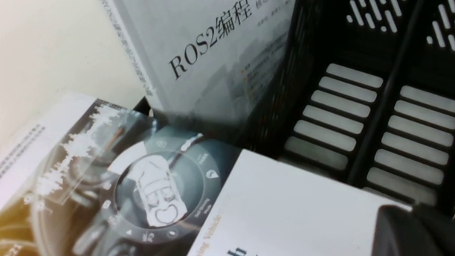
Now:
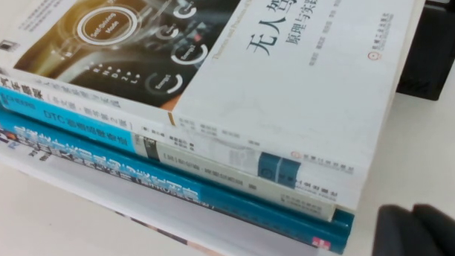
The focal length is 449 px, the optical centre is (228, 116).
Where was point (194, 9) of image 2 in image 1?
out of view
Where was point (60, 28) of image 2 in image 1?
out of view
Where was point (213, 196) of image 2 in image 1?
out of view
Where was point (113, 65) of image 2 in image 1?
out of view
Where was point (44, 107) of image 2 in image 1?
out of view
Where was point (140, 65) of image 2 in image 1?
out of view
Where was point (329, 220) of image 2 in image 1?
out of view
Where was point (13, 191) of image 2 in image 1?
out of view
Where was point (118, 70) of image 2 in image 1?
out of view
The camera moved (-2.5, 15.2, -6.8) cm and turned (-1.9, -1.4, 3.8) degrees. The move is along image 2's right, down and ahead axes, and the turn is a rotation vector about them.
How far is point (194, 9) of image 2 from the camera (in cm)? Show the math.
Same point in image 1: out of view, so can't triangulate
Depth: about 29.3 cm
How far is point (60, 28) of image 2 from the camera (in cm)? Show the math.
Same point in image 1: out of view, so can't triangulate
Depth: about 29.1 cm
